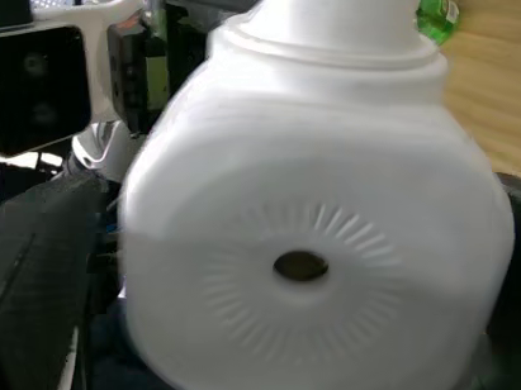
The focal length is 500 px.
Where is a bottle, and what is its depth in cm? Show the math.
Position in the image: (317, 223)
Opposite edges: (131, 168), (508, 207)
Apparent size = sqrt((508 - 131)^2 + (207 - 168)^2) = 379 px
Physical size: about 5.6 cm
Distance = focal length * physical size / apparent size = 500 * 5.6 / 379 = 7.4 cm
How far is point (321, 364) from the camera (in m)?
0.082
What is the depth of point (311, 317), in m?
0.079
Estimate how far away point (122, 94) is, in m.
0.167
